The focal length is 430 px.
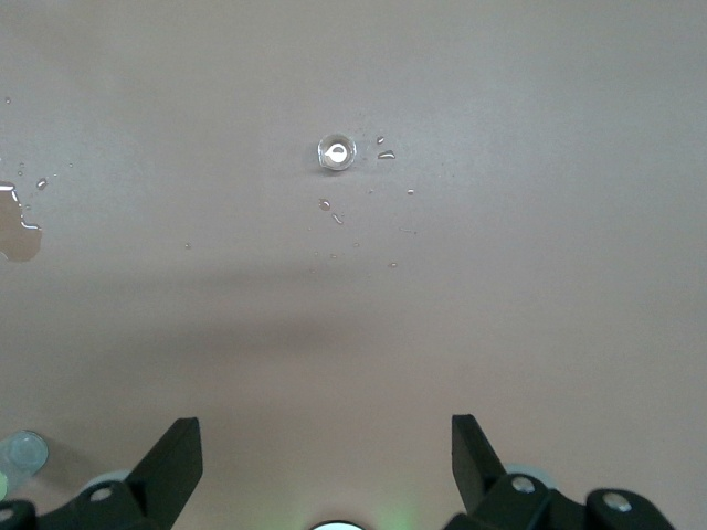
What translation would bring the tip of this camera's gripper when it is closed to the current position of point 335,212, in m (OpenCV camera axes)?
(-0.020, -0.140, 0.473)

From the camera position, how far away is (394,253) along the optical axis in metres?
0.645

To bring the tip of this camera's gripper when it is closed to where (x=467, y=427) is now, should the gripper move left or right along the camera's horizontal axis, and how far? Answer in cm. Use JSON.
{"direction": "right", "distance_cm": 4.8}

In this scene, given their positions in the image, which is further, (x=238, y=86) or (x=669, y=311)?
(x=669, y=311)

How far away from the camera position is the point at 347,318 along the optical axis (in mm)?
661

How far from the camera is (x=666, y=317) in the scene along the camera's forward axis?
65.6cm

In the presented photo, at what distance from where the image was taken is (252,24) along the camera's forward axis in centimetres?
59.7

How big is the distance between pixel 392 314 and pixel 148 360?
0.394 metres

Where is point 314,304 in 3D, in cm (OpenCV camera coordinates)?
(-6.5, 5.8, 65.8)

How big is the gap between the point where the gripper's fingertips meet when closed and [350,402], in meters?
0.542

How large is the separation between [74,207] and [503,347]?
69.0cm

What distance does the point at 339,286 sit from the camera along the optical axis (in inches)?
25.73

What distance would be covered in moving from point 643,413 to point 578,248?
29.5 cm

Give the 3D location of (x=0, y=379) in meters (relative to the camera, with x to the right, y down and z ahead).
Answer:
(-0.573, 0.181, 0.683)

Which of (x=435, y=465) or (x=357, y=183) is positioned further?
(x=435, y=465)

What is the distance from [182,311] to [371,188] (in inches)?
13.70

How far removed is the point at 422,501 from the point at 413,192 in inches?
20.04

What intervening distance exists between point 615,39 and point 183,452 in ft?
2.385

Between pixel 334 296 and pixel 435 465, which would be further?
pixel 435 465

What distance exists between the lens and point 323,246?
0.645 meters

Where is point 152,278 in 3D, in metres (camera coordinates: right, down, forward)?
(-0.313, 0.019, 0.655)

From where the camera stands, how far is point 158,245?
647 millimetres

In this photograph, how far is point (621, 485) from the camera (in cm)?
70.2

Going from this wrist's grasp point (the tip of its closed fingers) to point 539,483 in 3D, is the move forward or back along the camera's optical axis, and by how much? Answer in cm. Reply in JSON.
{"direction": "back", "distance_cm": 6.1}

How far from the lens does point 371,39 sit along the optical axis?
598 millimetres
